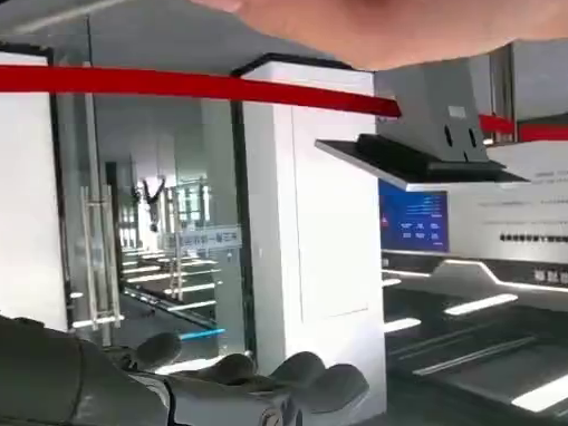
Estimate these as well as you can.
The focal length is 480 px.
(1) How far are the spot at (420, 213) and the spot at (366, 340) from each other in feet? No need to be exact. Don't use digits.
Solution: Eleven feet.
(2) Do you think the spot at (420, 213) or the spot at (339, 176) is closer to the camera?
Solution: The spot at (339, 176).
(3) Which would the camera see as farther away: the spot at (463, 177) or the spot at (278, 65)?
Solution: The spot at (278, 65).
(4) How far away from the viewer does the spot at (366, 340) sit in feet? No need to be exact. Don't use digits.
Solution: Eleven feet.
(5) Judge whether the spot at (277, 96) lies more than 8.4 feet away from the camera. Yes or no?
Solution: No.
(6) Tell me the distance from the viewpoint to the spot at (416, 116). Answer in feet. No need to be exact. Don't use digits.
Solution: Four feet.
